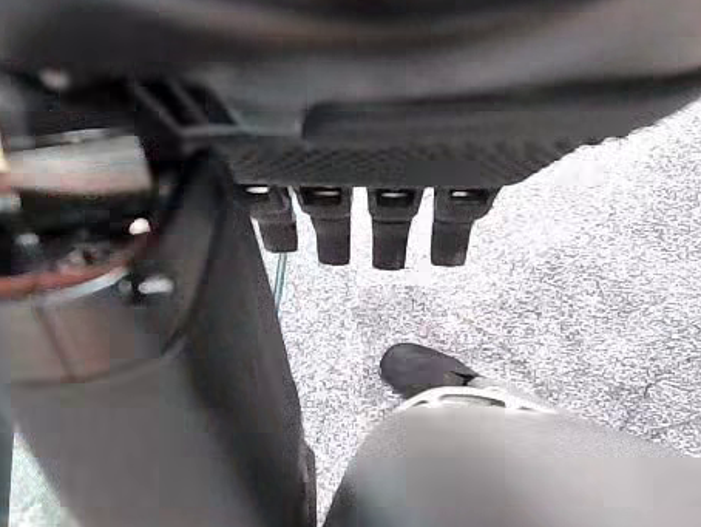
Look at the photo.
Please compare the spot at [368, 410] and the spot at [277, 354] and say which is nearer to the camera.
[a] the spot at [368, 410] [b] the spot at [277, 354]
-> [b]
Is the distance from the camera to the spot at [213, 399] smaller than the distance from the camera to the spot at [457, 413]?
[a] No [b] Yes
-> [b]
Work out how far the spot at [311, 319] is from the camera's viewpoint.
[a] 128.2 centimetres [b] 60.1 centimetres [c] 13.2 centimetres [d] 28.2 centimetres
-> [b]
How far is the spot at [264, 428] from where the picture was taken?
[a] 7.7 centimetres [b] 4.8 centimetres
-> [a]
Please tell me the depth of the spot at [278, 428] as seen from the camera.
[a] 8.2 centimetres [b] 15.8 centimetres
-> [a]
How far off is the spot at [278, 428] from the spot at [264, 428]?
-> 0.6 centimetres
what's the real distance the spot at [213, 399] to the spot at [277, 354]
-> 2.1 centimetres
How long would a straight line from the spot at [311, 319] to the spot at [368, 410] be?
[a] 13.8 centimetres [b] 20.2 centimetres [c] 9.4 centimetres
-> [a]
